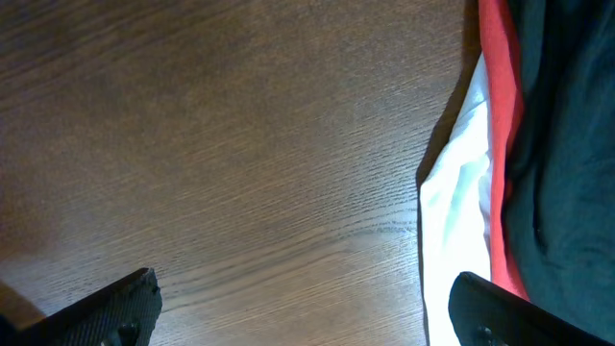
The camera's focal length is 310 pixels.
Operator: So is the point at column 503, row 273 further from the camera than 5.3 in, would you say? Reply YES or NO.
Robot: YES
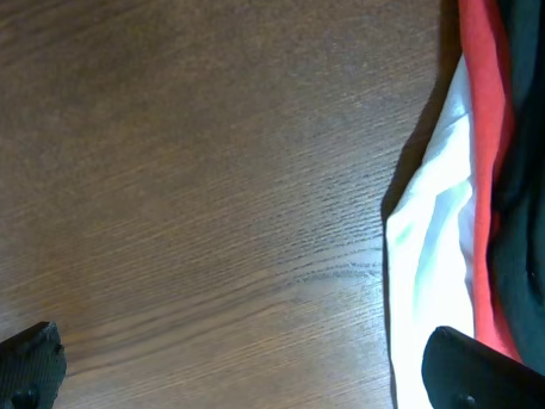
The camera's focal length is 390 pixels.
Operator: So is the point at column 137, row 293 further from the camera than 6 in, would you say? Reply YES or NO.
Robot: YES
